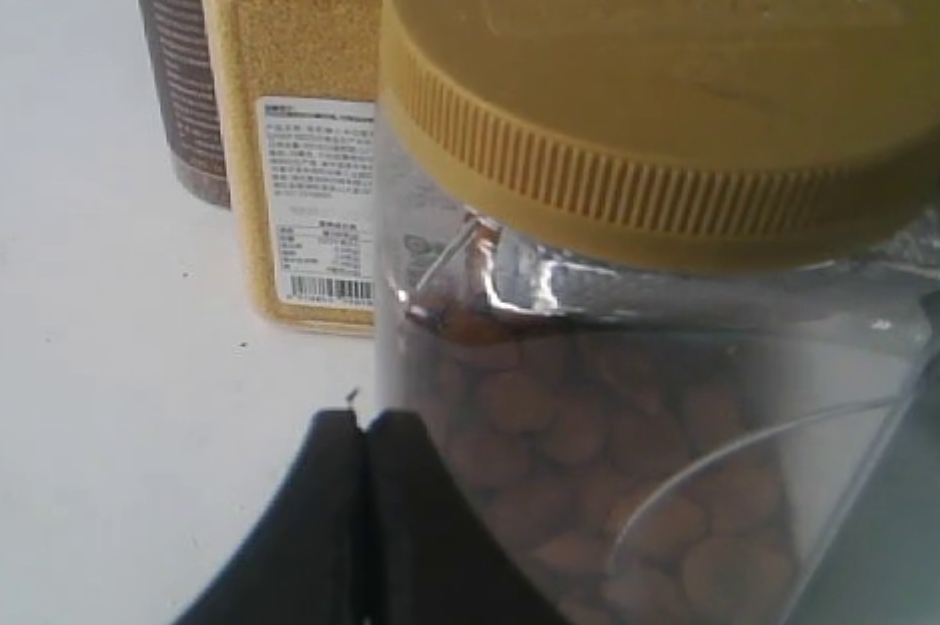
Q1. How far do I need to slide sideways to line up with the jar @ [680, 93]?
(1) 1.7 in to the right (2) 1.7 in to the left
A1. 1

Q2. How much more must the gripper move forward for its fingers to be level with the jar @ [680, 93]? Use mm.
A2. 30 mm

